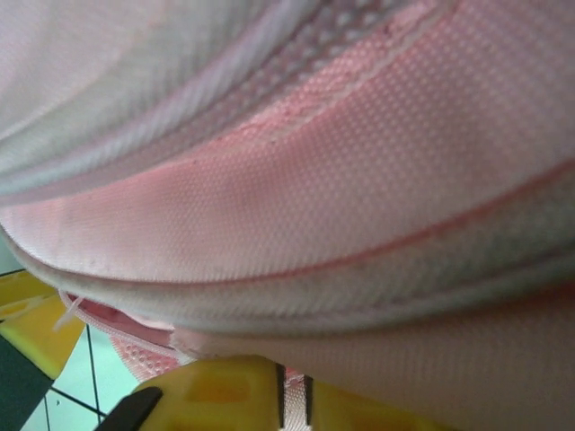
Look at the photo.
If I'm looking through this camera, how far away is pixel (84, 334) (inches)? Its depth is about 11.3 inches.
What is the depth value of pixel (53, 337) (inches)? Estimated at 6.3 inches.
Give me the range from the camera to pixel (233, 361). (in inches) That's 2.9 inches.
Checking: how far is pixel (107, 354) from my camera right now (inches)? It's roughly 10.6 inches from the lens.
